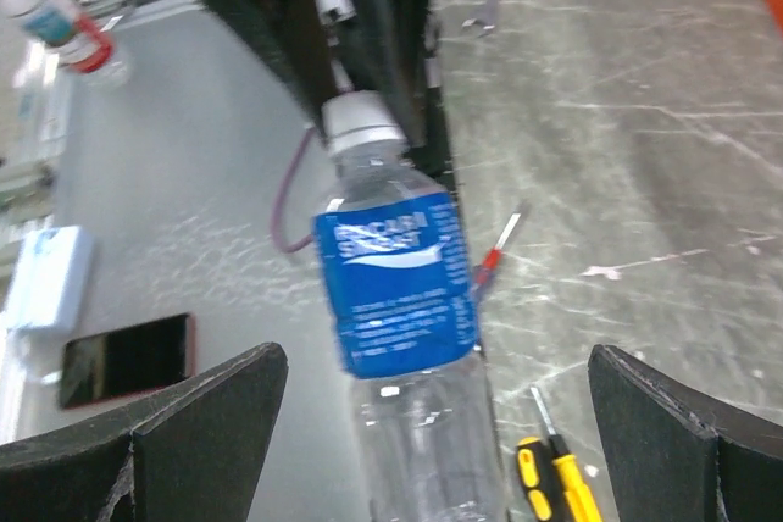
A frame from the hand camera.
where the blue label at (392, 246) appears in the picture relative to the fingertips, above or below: above
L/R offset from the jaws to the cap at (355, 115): left: 36 millimeters
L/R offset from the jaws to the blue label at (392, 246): left: 20 millimeters
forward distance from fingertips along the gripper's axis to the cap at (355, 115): 112 millimeters
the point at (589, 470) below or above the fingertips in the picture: below
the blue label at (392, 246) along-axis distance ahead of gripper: 67 millimeters
